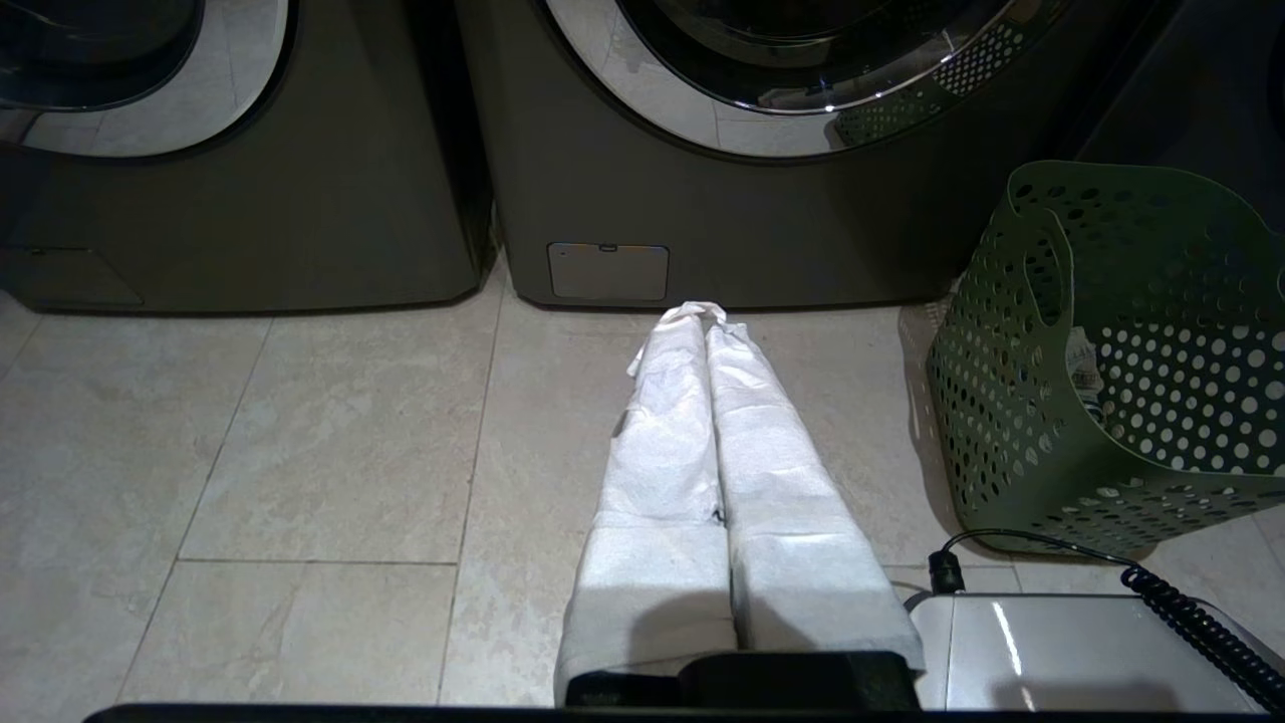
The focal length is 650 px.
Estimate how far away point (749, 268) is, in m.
0.887
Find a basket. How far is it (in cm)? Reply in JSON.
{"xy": [1105, 363], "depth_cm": 84.6}
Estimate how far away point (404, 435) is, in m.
0.846
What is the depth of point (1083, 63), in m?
0.672
